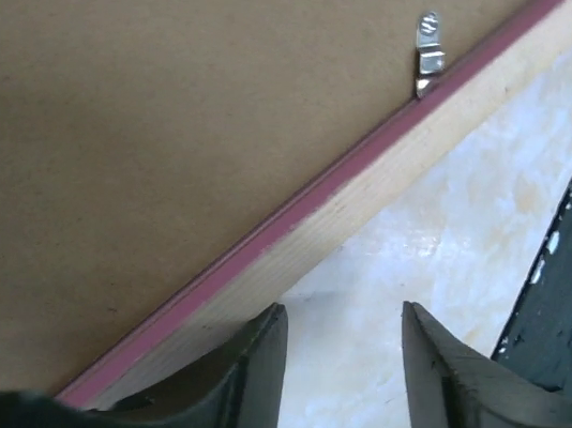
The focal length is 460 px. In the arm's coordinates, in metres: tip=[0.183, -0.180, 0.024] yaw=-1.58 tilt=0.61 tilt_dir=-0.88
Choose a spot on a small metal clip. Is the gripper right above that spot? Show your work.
Small metal clip: pixel (431, 57)
Where the gripper would land: (321, 288)
Offset right in the image: about 0.031 m
Offset up in the image: about 0.075 m
Image right, in the arm's axes = (cos(yaw), sin(yaw)) = (cos(-1.58), sin(-1.58)) = (-0.009, -1.000)
Image up, in the arm's axes = (-sin(yaw), cos(yaw)) = (1.000, -0.009)
Move = offset right * image right + offset up * image up = 0.031 * (-0.009, -1.000) + 0.075 * (1.000, -0.009) = (0.075, -0.032) m
Goal = tip + move = (0.183, -0.180) + (0.075, -0.032) = (0.258, -0.212) m
Distance to move = sqrt(0.075^2 + (-0.032)^2) = 0.082 m
Lined up (within 0.02 m)? 0.082 >= 0.02, so no
